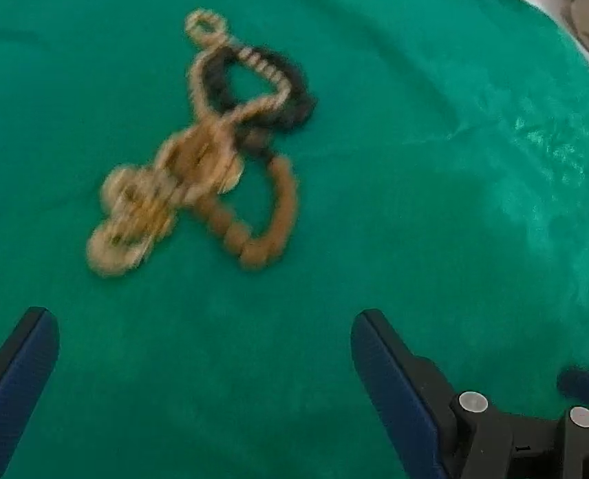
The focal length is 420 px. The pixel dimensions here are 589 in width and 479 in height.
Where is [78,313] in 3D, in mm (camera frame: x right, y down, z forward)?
(-88, 33, 158)

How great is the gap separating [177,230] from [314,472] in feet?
0.407

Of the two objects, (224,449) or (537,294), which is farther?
(537,294)

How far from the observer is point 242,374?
168 millimetres

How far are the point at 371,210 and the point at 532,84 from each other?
0.958 feet

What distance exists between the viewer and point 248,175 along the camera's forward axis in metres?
0.217

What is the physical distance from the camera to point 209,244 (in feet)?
0.631

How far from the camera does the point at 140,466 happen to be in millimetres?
138

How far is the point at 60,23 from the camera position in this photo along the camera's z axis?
0.240 meters

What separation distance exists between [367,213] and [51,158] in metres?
0.169

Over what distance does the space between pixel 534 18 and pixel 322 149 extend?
463 mm

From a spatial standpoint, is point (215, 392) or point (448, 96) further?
point (448, 96)

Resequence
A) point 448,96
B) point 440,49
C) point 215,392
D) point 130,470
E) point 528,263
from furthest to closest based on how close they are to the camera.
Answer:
1. point 440,49
2. point 448,96
3. point 528,263
4. point 215,392
5. point 130,470

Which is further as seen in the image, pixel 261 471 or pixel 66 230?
pixel 66 230

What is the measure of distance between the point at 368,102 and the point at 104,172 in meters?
0.176

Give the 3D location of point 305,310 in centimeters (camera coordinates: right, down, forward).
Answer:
(0.6, 3.2, 19.0)

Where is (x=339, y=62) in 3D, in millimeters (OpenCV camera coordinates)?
(36, -124, 285)

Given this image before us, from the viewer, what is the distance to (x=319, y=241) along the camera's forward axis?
0.210 meters

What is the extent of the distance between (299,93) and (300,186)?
70mm

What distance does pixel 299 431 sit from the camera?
16.2cm

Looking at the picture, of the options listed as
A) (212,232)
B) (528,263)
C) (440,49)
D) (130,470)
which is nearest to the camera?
(130,470)

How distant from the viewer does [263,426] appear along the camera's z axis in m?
0.159

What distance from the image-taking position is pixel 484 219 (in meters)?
0.252
